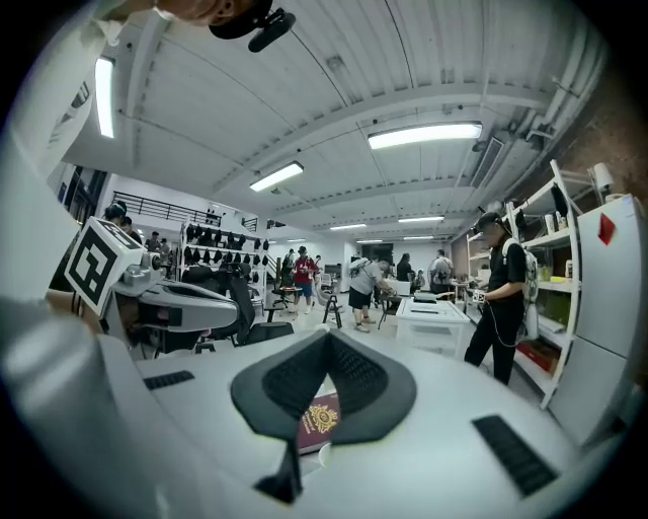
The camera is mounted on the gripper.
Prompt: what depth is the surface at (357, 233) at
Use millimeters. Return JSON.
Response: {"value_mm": 5069}

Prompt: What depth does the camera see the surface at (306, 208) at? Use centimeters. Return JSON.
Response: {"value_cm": 403.2}

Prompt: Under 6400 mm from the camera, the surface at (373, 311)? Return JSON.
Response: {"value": true}

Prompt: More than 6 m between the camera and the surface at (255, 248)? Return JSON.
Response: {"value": false}

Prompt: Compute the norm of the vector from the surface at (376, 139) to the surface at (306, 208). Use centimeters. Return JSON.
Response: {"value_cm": 291.6}

